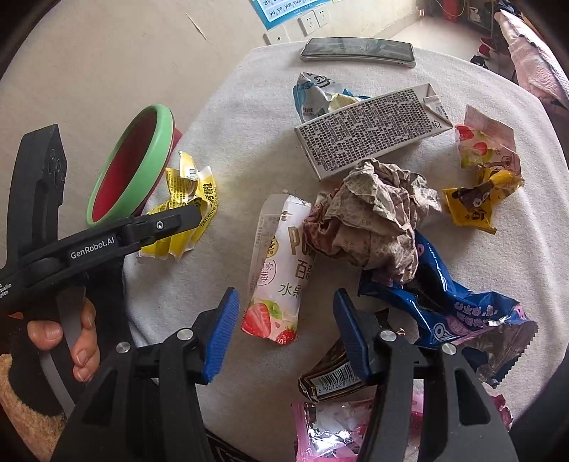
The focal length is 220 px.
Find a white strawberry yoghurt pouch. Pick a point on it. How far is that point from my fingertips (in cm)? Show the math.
Where the fingertips would meet: at (287, 299), depth ~ 12.9 cm
White strawberry yoghurt pouch: at (281, 270), depth ~ 12.1 cm
Forward = object depth - fingertip depth = 12.1 - 12.9 = -0.8 cm
Right of the fingertips ~ -0.3 cm
Down from the fingertips ~ -1.9 cm
Straight-line distance = sqrt(forward**2 + right**2 + down**2) = sqrt((-0.8)**2 + (-0.3)**2 + (-1.9)**2) = 2.1 cm
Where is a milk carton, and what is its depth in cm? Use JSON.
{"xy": [370, 132], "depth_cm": 11.5}
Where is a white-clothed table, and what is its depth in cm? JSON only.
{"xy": [249, 107], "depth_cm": 23.4}
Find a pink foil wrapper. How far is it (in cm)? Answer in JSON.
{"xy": [338, 423], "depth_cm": 10.1}
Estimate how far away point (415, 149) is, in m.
0.152
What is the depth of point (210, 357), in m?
0.067
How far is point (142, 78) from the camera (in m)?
0.329
